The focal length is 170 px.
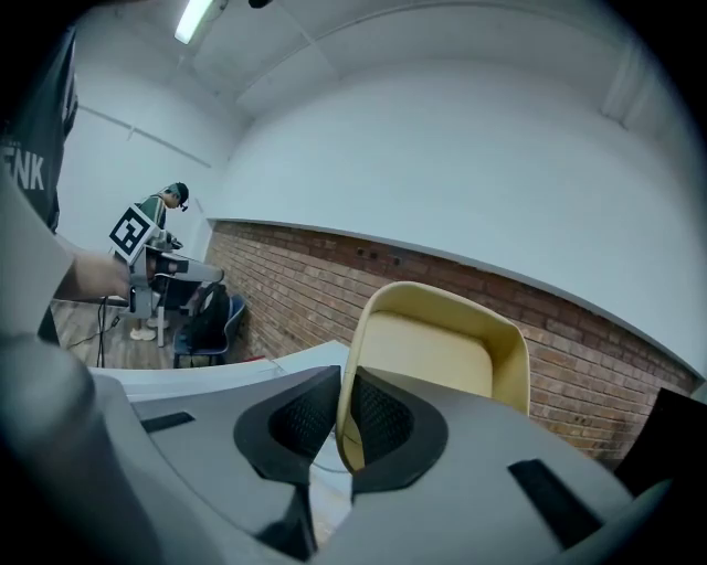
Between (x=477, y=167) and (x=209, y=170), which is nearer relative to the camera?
(x=477, y=167)

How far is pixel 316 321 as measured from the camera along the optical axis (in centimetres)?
92.3

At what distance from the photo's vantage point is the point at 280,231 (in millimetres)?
1187

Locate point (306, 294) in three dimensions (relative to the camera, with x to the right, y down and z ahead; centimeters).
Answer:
(-25.7, 6.3, 98.2)

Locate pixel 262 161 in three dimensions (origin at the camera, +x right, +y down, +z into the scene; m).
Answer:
(-0.827, -1.162, 1.279)

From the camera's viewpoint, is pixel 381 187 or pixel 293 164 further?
pixel 293 164

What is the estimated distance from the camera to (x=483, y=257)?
1.601ft

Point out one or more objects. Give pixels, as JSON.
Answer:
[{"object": "pale yellow container", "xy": [442, 351]}]

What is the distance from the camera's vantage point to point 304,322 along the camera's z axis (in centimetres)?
96.0

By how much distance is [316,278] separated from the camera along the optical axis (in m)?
0.963

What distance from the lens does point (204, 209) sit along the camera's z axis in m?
1.788

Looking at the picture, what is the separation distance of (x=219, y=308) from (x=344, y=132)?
149.1 cm

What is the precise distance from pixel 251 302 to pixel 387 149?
1396 millimetres

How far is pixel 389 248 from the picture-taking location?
2.597ft

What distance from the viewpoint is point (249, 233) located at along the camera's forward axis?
4.609ft

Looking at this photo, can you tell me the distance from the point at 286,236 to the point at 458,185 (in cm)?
107.4

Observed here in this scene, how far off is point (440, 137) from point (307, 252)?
0.964 m

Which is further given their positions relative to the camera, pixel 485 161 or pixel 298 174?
pixel 298 174
